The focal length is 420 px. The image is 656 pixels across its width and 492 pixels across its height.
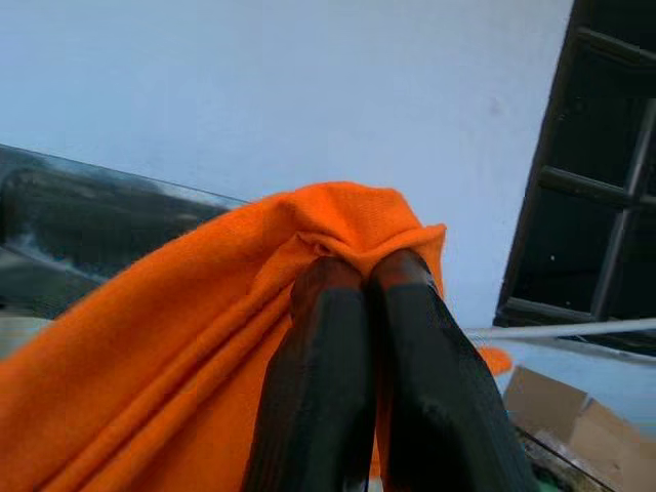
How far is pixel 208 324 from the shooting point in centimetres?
9.4

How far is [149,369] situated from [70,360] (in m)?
0.016

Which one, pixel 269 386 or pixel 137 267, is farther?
pixel 137 267

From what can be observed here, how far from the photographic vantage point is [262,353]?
9.2 cm

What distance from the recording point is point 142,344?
0.091 m

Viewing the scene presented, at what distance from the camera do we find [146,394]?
0.287ft

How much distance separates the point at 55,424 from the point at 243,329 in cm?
4.1

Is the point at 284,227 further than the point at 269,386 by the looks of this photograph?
Yes

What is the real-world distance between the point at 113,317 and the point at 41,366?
0.016m

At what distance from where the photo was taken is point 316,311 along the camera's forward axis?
0.066m

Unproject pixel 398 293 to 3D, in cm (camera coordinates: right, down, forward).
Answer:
(1.2, 0.9, 7.2)

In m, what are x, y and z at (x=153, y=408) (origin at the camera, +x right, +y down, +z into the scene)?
(-0.037, 0.036, 0.087)

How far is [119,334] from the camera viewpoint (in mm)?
87

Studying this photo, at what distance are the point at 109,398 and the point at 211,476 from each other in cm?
2.7

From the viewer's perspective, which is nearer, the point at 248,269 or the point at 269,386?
the point at 269,386

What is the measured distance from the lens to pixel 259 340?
9.2 centimetres

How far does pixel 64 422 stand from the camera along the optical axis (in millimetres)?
84

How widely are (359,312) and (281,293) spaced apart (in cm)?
3.0

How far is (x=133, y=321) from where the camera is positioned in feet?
0.291

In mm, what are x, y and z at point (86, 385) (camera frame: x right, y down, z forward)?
(-50, 31, 86)

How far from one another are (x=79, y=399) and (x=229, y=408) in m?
0.031
